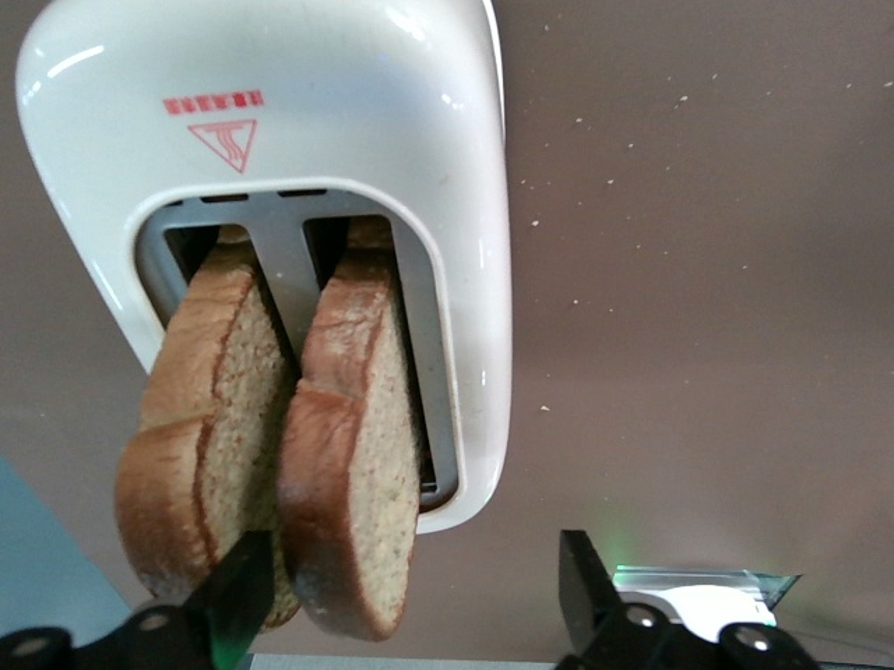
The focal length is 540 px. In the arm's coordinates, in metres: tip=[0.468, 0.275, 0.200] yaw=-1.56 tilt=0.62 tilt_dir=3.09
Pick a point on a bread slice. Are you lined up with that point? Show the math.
Bread slice: pixel (349, 466)
Going straight down, the gripper lands at: (428, 426)
Offset right in the picture ≈ -0.012 m
Offset up in the picture ≈ 0.049 m (as if seen from straight overhead; perspective puts the point's pixel below the landing spot)
Picture right, in the arm's axes = (cos(yaw), sin(yaw)) = (cos(-1.56), sin(-1.56)) = (0.011, -1.000)
Picture up, in the arm's axes = (-sin(yaw), cos(yaw)) = (1.000, 0.011)
Move = offset right × picture right + offset up × picture up = -0.012 × (0.011, -1.000) + 0.049 × (1.000, 0.011) = (0.049, 0.013) m
New position = tip + move = (0.468, 0.275) + (0.049, 0.013) = (0.517, 0.288) m
Distance to move = √(0.049² + 0.013²) = 0.051 m
Lined up (within 0.02 m)? 0.051 ≥ 0.02, so no
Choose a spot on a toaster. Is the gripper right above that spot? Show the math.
Toaster: pixel (287, 119)
Going straight down, the gripper lands at: (428, 426)
Offset right in the picture ≈ -0.029 m
Offset up in the picture ≈ 0.111 m
Picture right, in the arm's axes = (cos(yaw), sin(yaw)) = (cos(-1.56), sin(-1.56)) = (0.011, -1.000)
Picture up, in the arm's axes = (-sin(yaw), cos(yaw)) = (1.000, 0.011)
Move = offset right × picture right + offset up × picture up = -0.029 × (0.011, -1.000) + 0.111 × (1.000, 0.011) = (0.111, 0.030) m
New position = tip + move = (0.468, 0.275) + (0.111, 0.030) = (0.579, 0.305) m
Distance to move = √(0.111² + 0.030²) = 0.115 m
Lined up (within 0.02 m)? 0.115 ≥ 0.02, so no
